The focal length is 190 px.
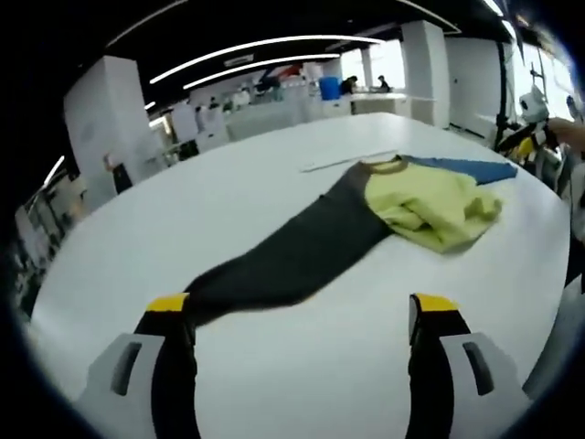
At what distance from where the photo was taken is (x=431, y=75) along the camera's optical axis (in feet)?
7.628

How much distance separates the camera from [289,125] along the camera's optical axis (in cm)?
104.3

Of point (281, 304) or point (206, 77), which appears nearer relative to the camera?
point (281, 304)

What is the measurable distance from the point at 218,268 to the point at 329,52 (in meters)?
6.885

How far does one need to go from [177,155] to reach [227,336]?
2.637m

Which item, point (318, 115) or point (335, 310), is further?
point (318, 115)

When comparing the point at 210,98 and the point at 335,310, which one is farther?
the point at 210,98

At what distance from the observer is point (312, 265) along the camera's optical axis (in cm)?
23.5

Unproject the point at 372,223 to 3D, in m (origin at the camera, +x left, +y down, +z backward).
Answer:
(-0.102, 0.010, -0.263)

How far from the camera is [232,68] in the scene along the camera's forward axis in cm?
422.1

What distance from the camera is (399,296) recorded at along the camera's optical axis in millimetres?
180

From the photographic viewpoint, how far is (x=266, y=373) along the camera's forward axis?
140 millimetres

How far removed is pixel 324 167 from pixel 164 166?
2.511 metres

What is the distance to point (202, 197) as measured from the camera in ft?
1.512

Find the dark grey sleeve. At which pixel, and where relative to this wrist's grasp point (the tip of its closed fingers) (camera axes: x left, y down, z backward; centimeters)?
(282, 256), offset (2.1, 0.2, -12.8)

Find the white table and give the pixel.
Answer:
(275,384)

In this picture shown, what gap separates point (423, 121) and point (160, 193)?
4313 mm

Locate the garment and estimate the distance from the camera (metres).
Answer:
(366, 215), 0.282 metres

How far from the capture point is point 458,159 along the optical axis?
0.387m

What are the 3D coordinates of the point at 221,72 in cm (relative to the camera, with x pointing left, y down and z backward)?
(232.1, -422.3, -421.0)
